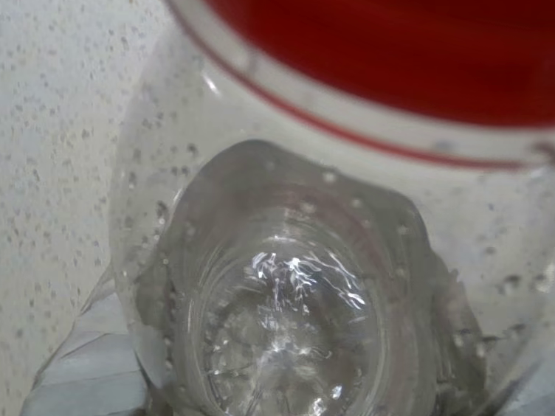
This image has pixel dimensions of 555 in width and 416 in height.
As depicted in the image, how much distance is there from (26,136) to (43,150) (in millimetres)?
12

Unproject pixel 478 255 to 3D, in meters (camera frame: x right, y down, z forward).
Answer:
(0.089, 0.021, 0.216)

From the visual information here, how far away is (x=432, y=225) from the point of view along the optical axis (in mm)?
219

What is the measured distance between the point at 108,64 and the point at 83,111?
0.03m

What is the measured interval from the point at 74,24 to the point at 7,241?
0.412ft

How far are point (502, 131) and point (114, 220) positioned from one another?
192mm

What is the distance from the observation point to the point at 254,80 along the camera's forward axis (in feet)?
0.79

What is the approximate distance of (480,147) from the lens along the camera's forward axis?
0.767 ft

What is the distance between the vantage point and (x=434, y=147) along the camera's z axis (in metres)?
0.23

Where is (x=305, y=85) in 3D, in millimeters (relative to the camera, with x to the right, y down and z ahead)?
(13, -61, 242)

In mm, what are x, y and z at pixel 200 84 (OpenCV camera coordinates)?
(-39, -62, 238)

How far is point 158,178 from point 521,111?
0.18m

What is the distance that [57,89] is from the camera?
0.799ft

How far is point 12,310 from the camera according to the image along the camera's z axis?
20.4 centimetres

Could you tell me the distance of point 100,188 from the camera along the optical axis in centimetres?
22.5

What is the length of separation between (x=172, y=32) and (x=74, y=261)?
13.1 centimetres

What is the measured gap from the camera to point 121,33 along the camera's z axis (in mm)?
258

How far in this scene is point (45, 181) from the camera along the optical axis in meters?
0.23
